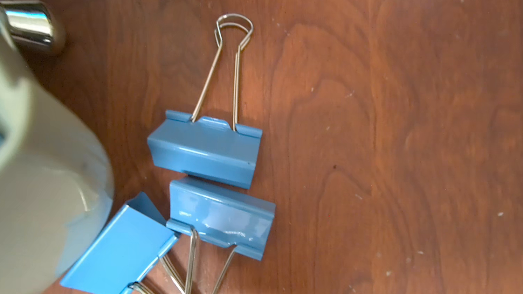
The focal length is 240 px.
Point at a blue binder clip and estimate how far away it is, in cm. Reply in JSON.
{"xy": [199, 147], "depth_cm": 11.1}
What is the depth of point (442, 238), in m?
0.114
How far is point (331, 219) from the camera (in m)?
0.121
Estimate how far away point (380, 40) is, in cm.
12.1
